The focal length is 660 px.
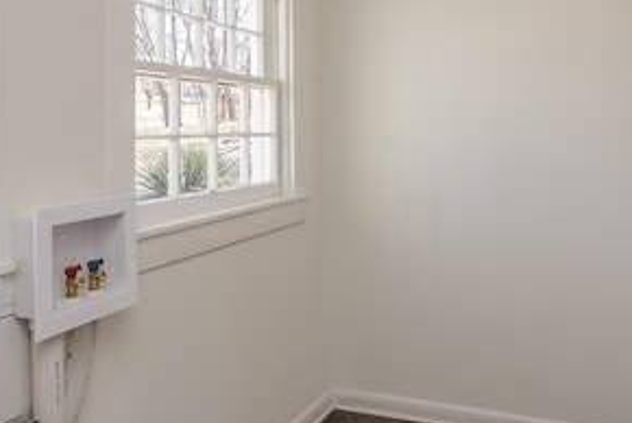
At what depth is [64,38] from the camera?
1.61 metres

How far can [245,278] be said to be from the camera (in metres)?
2.50

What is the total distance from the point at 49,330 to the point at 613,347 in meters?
2.17

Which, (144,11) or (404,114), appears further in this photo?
(404,114)

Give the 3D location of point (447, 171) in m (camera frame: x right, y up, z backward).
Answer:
(0.58, 0.19, -2.90)

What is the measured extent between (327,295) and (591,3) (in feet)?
5.72

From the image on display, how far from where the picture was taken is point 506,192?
111 inches

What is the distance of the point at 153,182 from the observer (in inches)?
83.3

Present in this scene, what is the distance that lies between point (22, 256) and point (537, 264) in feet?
6.70

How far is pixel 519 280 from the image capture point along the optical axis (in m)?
2.84

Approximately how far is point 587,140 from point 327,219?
1210mm

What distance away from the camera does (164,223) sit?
209 cm

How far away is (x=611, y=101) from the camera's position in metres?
2.58

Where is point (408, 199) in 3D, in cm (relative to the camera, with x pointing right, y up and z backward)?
(42, 6, -299)

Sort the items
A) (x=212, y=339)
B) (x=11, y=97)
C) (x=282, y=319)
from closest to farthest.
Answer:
(x=11, y=97)
(x=212, y=339)
(x=282, y=319)

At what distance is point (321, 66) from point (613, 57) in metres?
1.27

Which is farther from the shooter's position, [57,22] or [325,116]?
[325,116]

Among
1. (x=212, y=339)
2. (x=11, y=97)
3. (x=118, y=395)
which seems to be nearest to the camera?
(x=11, y=97)

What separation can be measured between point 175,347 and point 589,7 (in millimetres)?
2016

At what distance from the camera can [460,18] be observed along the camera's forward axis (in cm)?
278

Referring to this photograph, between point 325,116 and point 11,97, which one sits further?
point 325,116

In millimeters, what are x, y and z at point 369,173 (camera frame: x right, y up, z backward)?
(248, 186, -3058)

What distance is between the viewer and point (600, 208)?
2.67 meters
